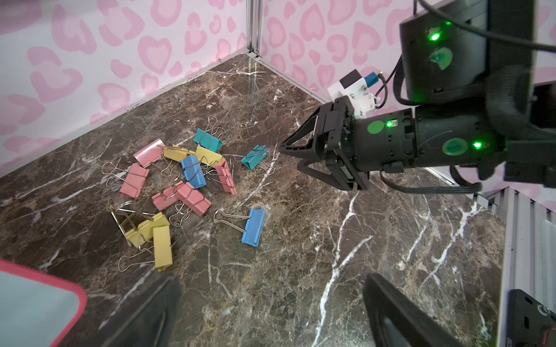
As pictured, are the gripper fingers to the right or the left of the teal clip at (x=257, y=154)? right
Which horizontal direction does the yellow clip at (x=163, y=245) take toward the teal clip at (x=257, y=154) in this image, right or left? right
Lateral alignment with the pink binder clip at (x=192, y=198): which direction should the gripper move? left
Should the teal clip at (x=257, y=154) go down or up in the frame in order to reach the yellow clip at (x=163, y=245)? down
